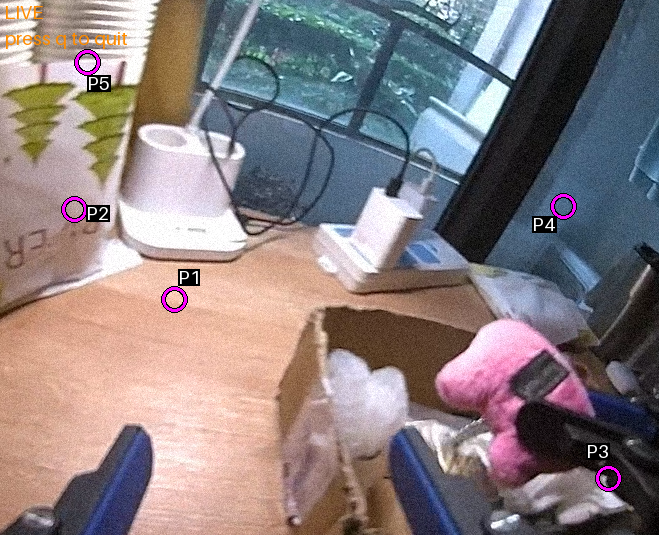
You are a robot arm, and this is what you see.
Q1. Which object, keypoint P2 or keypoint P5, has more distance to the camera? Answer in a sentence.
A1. Of the two, keypoint P2 and keypoint P5, the farther is keypoint P2.

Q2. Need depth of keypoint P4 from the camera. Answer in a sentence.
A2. The image puts keypoint P4 at a depth of 2189 mm.

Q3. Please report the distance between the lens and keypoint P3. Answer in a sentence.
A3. In camera coordinates, keypoint P3 has a depth of 117 mm.

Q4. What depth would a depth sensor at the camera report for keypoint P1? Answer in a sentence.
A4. Along the camera's viewing axis, keypoint P1 is 279 mm out.

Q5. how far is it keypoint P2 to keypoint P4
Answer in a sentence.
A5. Keypoint P2 and keypoint P4 sit about 2487 mm from each other.

